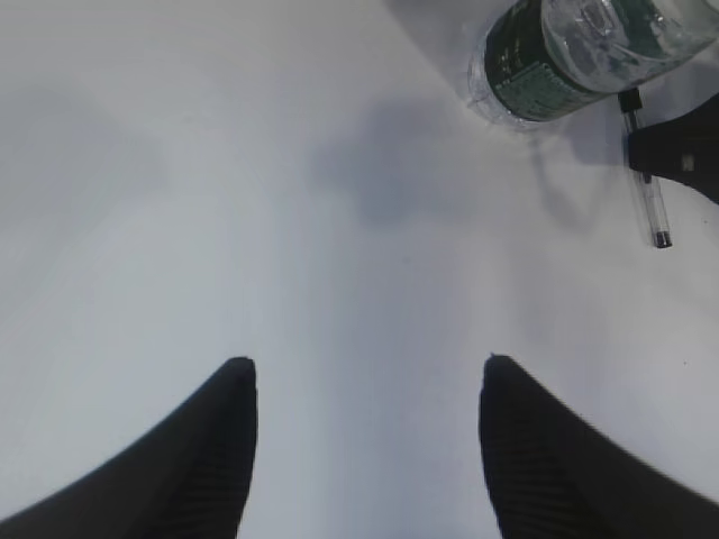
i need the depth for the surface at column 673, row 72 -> 34.5 cm
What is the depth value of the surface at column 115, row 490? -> 7.1 cm
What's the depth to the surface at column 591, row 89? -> 24.0 cm
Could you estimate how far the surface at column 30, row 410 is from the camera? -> 26.8 cm
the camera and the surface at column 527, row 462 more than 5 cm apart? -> yes
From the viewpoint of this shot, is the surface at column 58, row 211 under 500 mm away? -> yes
